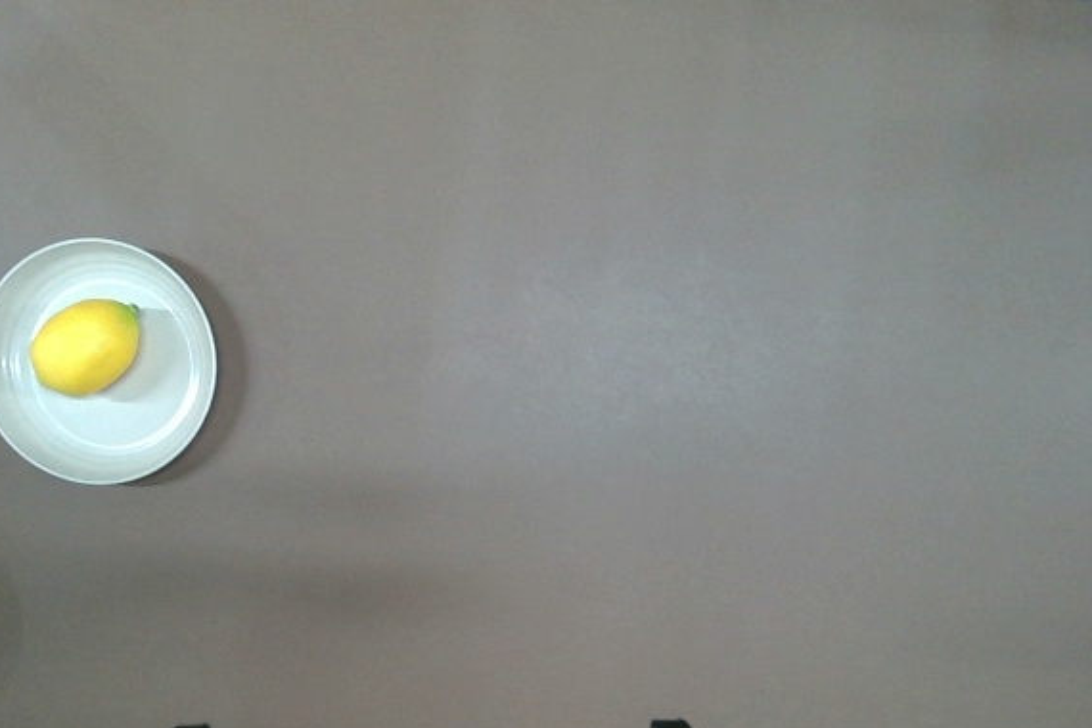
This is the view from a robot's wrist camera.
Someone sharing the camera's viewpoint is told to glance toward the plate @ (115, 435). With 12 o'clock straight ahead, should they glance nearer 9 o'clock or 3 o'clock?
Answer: 9 o'clock
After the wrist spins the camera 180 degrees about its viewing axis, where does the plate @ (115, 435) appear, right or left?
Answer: Right
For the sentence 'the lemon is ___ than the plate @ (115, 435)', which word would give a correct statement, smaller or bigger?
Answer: Smaller
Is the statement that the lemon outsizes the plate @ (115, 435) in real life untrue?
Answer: Yes
